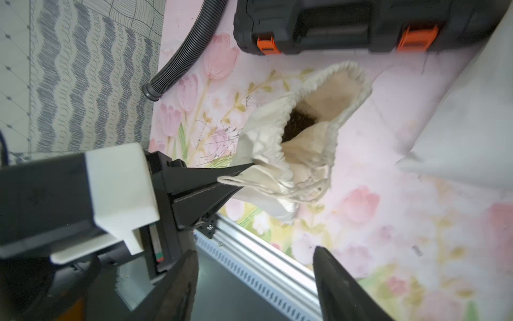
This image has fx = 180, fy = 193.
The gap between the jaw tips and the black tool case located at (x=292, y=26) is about 32.9cm.
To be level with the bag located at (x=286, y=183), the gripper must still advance 4.8cm.
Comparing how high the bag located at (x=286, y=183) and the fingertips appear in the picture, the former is higher.
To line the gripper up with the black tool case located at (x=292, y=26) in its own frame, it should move 6.1cm right and 13.6cm up.
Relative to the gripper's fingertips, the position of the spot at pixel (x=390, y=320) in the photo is lower.
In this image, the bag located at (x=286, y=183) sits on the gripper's right.
